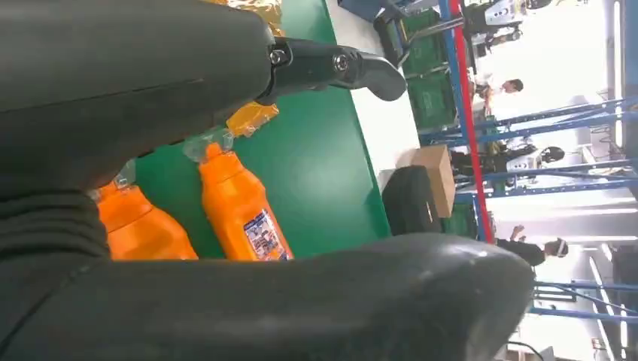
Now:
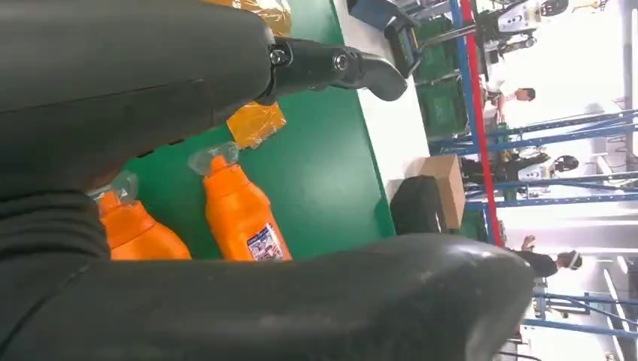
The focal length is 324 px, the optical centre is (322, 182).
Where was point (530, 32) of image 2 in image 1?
[516, 25]
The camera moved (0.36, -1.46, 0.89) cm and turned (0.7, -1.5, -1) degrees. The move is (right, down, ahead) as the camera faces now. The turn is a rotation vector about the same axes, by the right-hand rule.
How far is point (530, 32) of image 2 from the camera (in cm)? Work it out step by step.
Same point in image 1: (516, 25)
Lens distortion: small
With the camera's turn undone = (516, 25) rotated by (-0.7, 1.5, 1) degrees = (529, 31)
Disparity in x = 529 - 530 = -1 px, too small to triangulate
Estimated depth ≈ 279.2 cm
